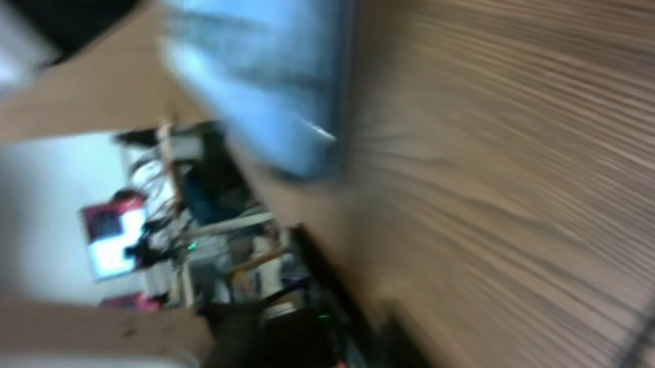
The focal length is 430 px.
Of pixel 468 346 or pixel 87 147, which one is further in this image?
pixel 87 147

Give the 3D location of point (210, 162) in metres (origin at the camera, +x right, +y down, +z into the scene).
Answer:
(-0.950, -0.181, 3.509)

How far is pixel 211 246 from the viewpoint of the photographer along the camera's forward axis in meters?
3.410

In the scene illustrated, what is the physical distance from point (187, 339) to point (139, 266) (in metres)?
2.565

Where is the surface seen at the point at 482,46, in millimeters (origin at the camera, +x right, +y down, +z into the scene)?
(85, -76, 232)

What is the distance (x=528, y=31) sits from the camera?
205 millimetres

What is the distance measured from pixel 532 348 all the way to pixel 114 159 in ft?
13.047

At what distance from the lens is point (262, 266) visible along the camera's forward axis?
2.896 metres

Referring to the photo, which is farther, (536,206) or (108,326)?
(108,326)

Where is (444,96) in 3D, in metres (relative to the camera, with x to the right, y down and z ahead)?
(0.073, -0.055, 0.267)

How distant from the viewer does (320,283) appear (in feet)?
1.545

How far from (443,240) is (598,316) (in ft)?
0.353

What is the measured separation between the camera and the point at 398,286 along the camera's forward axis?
36.6 cm

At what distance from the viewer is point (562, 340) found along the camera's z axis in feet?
0.733

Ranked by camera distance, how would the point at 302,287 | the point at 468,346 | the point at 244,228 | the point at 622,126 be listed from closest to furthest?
the point at 622,126 → the point at 468,346 → the point at 302,287 → the point at 244,228

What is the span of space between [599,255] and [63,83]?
0.784 m

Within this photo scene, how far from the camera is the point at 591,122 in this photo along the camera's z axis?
0.186m

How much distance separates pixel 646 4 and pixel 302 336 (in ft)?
1.187

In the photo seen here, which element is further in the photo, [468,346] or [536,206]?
[468,346]

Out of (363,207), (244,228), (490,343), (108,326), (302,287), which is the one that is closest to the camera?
(490,343)

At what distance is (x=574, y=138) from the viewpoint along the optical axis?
0.195 m

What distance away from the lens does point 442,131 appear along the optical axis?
27.6cm

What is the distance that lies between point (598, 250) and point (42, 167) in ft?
13.603
